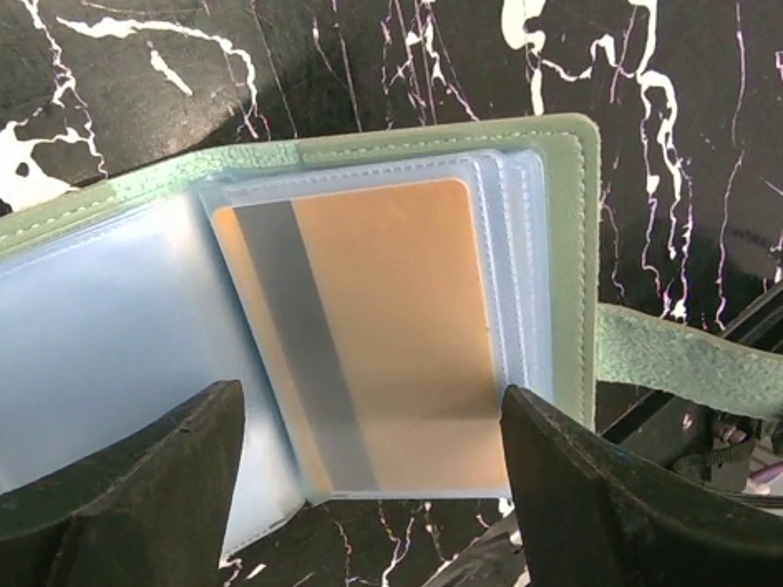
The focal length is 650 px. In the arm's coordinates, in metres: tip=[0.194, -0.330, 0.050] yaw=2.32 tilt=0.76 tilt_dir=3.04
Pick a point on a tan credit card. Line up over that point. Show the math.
Tan credit card: at (360, 284)
Spot straight below the gripper: (353, 388)
Offset right in the image ≈ -0.001 m
Offset up in the image ≈ 0.028 m
Image right, in the arm's axes = (cos(yaw), sin(yaw)) = (cos(2.32), sin(2.32)) = (-0.681, 0.732)
Image up, in the arm's axes = (-sin(yaw), cos(yaw)) = (-0.732, -0.681)
Move = offset right × image right + offset up × image up = -0.001 × (-0.681, 0.732) + 0.028 × (-0.732, -0.681) = (-0.020, -0.020) m
Target = tip + move = (0.194, -0.330) + (-0.020, -0.020) = (0.174, -0.350) m
Length of the move = √((-0.020)² + (-0.020)²) = 0.028 m
Lined up before moving (within 0.02 m)? 0.028 ≥ 0.02, so no
